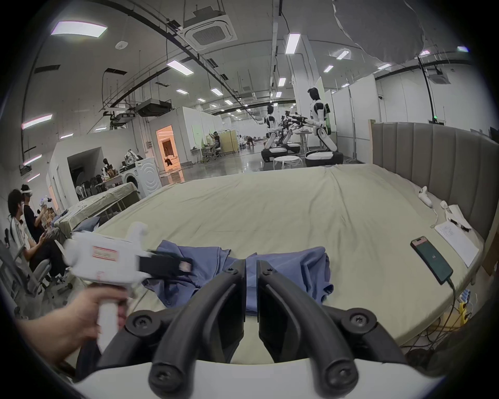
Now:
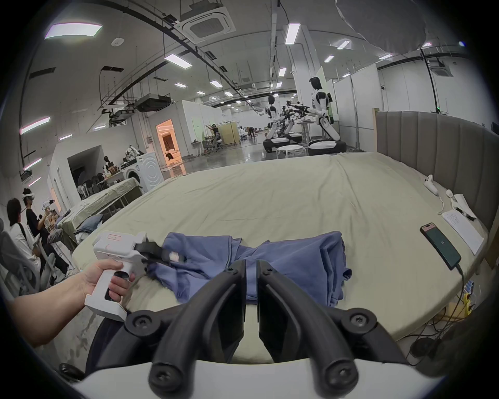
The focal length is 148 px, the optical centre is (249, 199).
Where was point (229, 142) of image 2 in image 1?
[227, 151]
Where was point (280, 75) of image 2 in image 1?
[280, 84]
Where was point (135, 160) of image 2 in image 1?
[134, 165]
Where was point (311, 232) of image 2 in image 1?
[298, 246]
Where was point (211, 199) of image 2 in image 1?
[204, 209]
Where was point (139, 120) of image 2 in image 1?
[139, 124]
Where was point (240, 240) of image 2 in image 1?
[229, 251]
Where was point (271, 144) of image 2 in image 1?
[269, 153]
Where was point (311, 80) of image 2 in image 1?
[310, 91]
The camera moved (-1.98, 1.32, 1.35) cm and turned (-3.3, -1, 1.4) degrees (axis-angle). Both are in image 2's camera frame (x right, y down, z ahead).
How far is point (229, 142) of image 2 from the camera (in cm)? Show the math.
Same point in image 1: (227, 151)
Lens distortion: small
Without the rotation = (227, 151) rotated by (3.3, 1, -1.4) degrees = (228, 142)
Parallax in x = 228 - 229 = -1 px, too small to triangulate
Depth ≈ 750.5 cm
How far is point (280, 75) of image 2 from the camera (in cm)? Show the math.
Same point in image 1: (280, 84)
Lens distortion: too large to triangulate
Depth ≈ 563.1 cm
